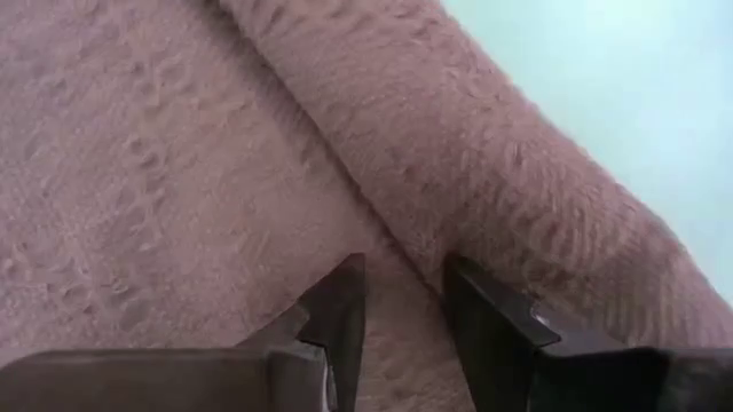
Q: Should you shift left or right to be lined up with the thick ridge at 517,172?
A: right
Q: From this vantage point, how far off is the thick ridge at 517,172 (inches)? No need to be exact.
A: 4
